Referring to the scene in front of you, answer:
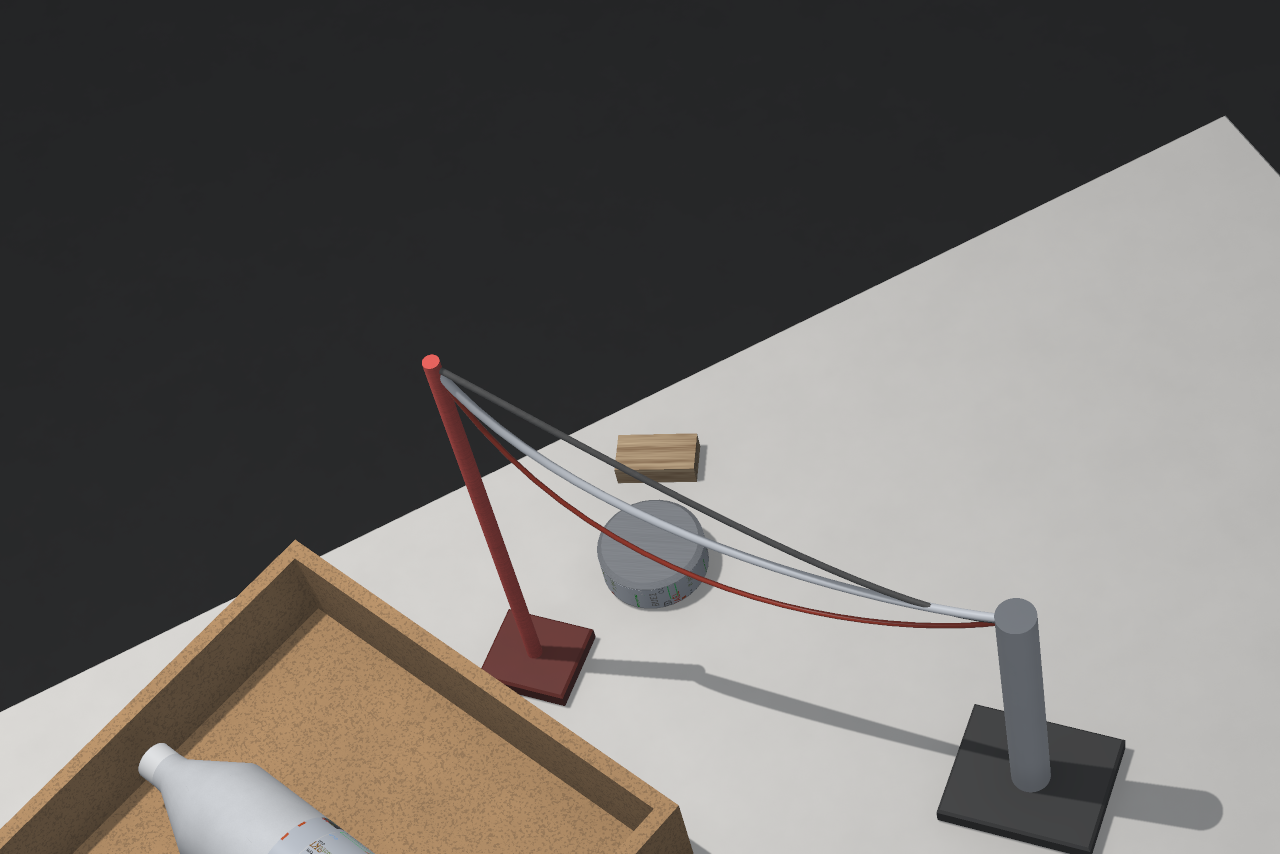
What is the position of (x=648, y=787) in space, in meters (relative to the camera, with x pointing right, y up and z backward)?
(0.006, -0.258, -1.974)

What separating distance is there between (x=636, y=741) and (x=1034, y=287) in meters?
0.523

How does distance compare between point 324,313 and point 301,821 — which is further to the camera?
point 324,313

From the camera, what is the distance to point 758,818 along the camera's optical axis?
2029mm

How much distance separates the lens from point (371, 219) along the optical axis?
143.99 inches

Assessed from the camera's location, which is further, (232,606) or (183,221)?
(183,221)

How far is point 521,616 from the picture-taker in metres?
2.079

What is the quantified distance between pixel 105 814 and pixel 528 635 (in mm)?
353

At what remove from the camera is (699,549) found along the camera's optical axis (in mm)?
2141

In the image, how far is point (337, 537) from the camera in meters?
3.352

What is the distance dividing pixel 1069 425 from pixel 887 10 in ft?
5.378

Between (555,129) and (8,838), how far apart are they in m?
1.844

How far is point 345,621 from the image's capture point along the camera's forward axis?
7.134ft

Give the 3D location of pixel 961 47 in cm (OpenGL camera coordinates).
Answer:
(42.9, 50.6, -367.2)

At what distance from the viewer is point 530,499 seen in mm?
2237

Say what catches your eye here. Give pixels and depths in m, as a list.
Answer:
- block (659, 457): 2.219 m

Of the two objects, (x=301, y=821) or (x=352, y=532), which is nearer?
(x=301, y=821)

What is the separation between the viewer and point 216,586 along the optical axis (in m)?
3.337
